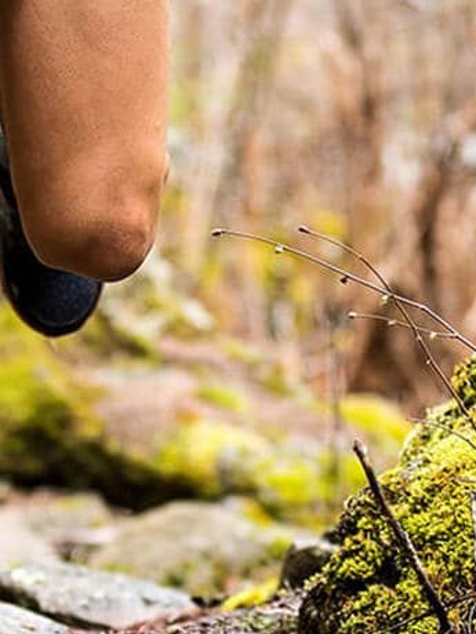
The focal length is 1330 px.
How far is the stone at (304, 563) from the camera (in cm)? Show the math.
Endpoints: (323, 539), (283, 584)
Physical span ≈ 13.6 cm
Apparent span = sqrt((323 - 283)^2 + (584 - 539)^2) = 60 px
Distance from the camera = focal length * physical span / apparent span = 1330 * 13.6 / 60 = 301.5 cm
